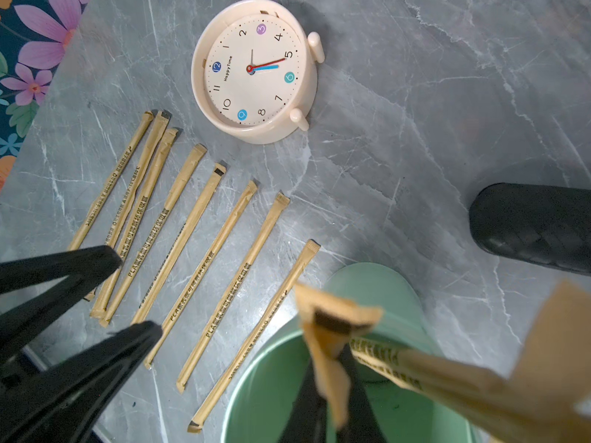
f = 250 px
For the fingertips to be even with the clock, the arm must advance 0.225 m.
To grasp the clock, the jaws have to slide left.
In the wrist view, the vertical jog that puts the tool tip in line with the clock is 0.109 m up.
